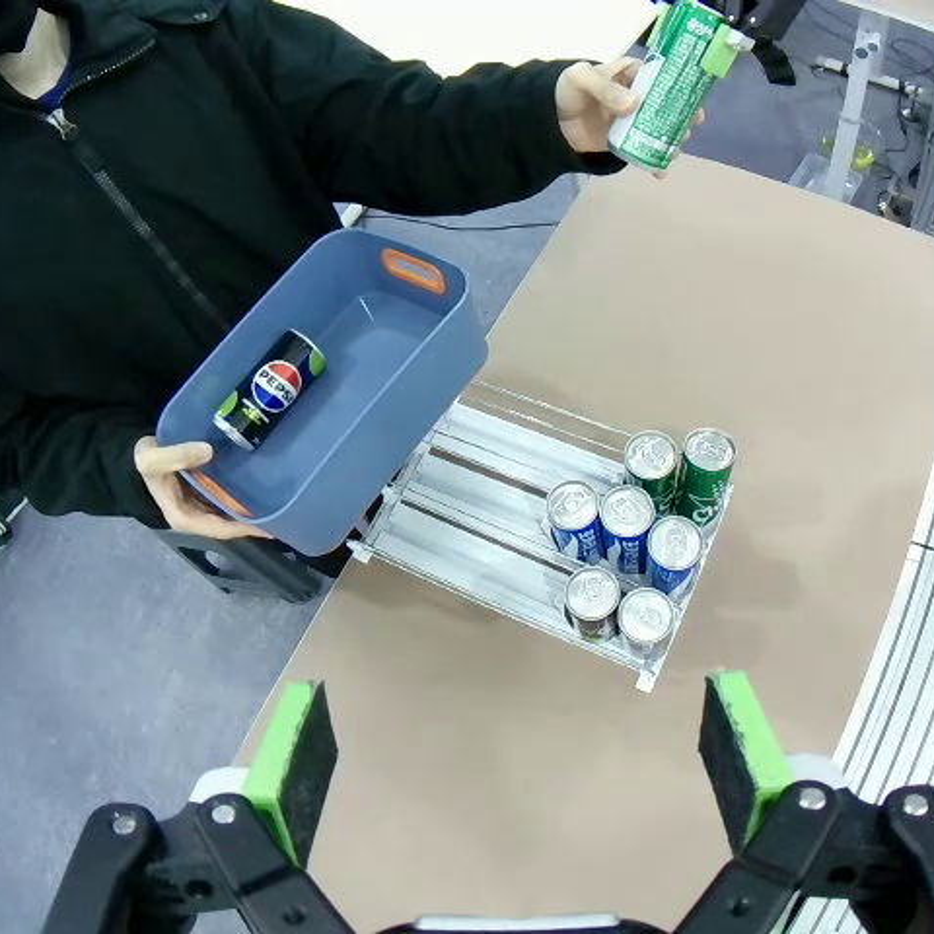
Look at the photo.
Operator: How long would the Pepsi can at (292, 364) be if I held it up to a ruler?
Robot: 118 mm
